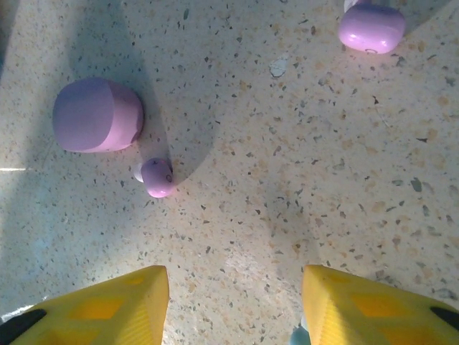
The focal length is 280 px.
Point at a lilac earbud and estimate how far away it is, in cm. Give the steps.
Position in the image: (158, 177)
Opposite edges: (147, 159), (164, 196)
Apparent size = √((164 − 147)² + (196 − 159)²) = 41 px
Physical size ≈ 2.1 cm
Depth = focal length × physical size / apparent size = 280 × 2.1 / 41 = 14.3 cm
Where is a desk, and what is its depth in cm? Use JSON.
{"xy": [302, 180], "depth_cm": 12.0}
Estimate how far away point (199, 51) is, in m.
0.145
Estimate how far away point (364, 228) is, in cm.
10.8
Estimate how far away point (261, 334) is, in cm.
13.1
